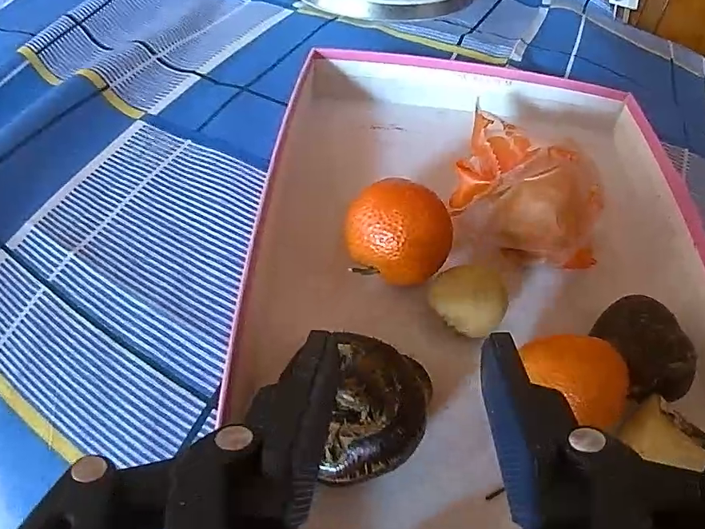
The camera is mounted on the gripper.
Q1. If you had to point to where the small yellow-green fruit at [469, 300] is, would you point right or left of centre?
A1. right

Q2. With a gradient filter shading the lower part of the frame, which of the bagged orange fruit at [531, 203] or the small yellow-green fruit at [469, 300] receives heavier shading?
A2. the small yellow-green fruit

